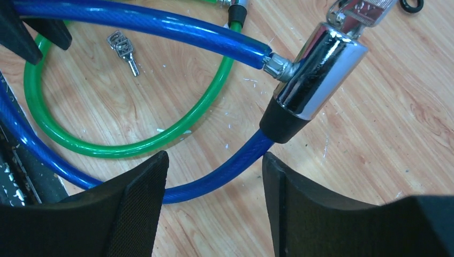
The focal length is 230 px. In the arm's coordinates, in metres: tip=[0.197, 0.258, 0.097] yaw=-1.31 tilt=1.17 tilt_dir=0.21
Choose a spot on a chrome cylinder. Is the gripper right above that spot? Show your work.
Chrome cylinder: pixel (330, 56)
Where the gripper would land: (208, 171)
Offset right in the picture ≈ 0.045 m
Offset up in the picture ≈ 0.036 m
Picture right, in the arm's axes = (cos(yaw), sin(yaw)) = (cos(-1.31), sin(-1.31)) = (0.258, -0.966)
Picture up, in the arm's axes = (-sin(yaw), cos(yaw)) = (0.966, 0.258)
Move = offset right * picture right + offset up * picture up = 0.045 * (0.258, -0.966) + 0.036 * (0.966, 0.258) = (0.046, -0.034) m
Goal = tip + move = (0.197, 0.258) + (0.046, -0.034) = (0.243, 0.224) m
Length of the move = sqrt(0.046^2 + (-0.034)^2) = 0.057 m
Lined up (within 0.02 m)? 0.057 >= 0.02, so no
